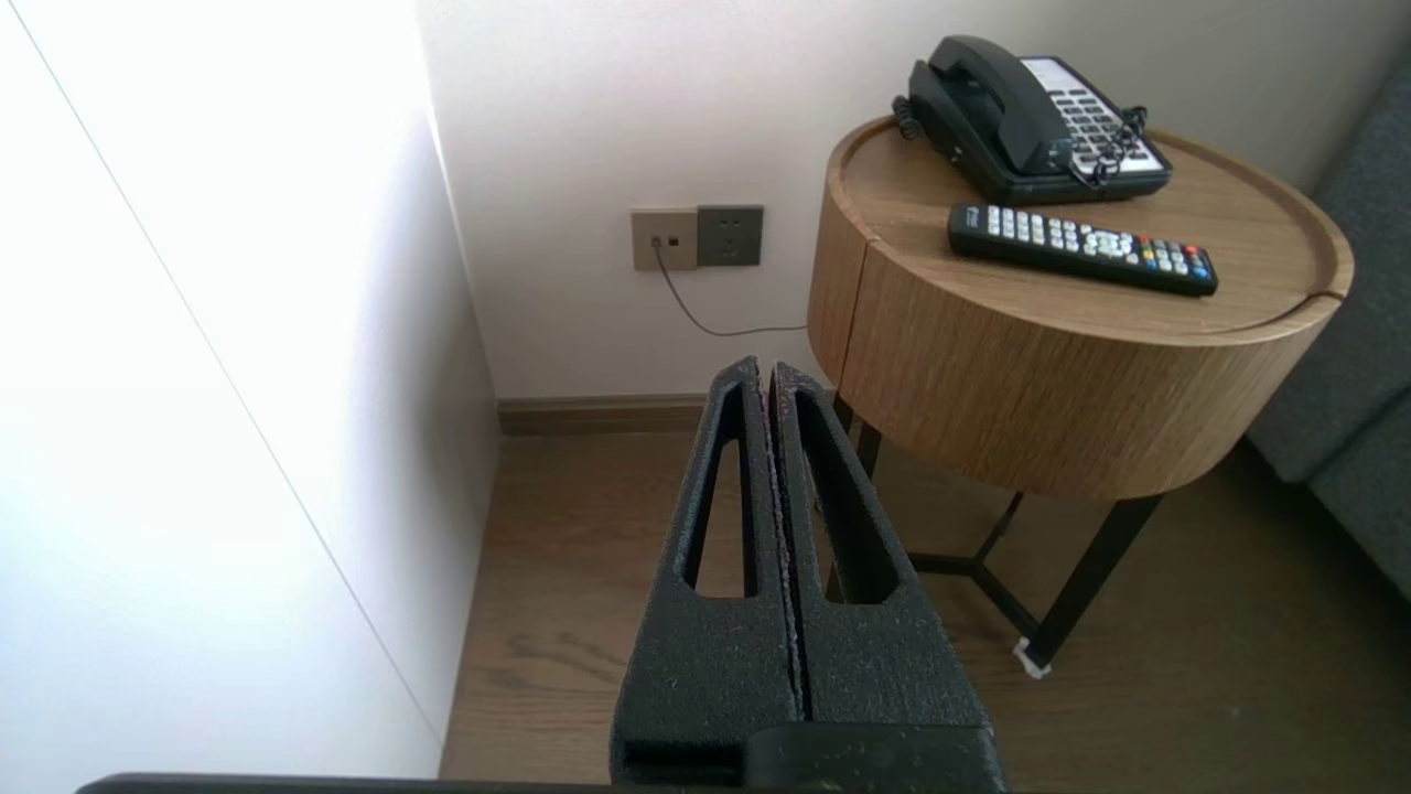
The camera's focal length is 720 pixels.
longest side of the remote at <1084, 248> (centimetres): 18
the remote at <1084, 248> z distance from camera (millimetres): 493
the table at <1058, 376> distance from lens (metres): 0.47
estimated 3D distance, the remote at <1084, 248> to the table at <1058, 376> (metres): 0.10
